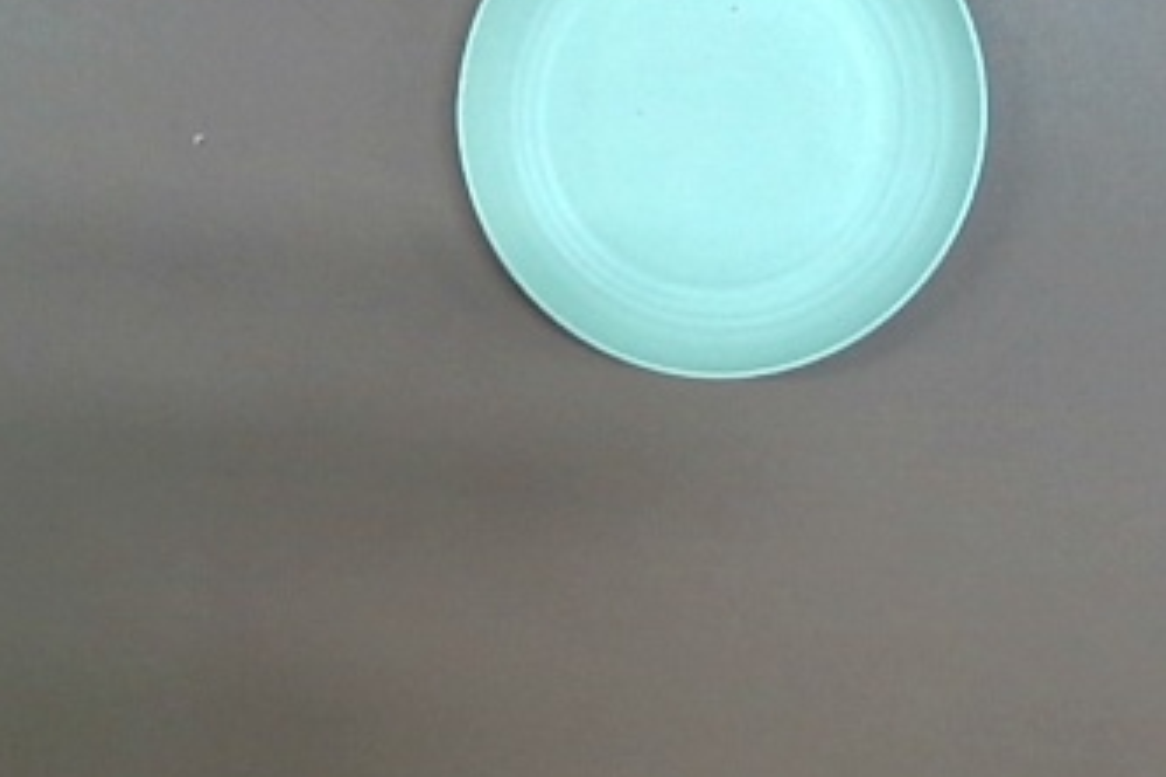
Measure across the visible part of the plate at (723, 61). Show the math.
True span: about 22.6 cm
Opposite edges: (460, 110), (985, 110)
Span in the image = 985 - 460 = 525 px
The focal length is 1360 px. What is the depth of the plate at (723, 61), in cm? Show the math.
Depth = focal length * true span / span in the image = 1360 * 22.6 / 525 = 58.5 cm
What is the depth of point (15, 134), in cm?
61.9
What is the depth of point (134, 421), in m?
0.638
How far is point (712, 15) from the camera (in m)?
0.589
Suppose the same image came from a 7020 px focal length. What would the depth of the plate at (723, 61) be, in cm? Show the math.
Depth = focal length * true span / span in the image = 7020 * 22.6 / 525 = 302.2 cm
